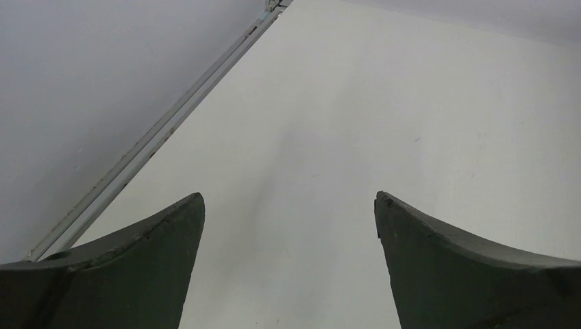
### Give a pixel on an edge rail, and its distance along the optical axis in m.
[151, 137], 0.34 meters

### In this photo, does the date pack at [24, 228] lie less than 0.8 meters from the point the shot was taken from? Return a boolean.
I can't answer that: there isn't a date pack in the photo.

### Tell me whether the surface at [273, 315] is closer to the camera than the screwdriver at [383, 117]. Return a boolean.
This photo doesn't show any screwdriver.

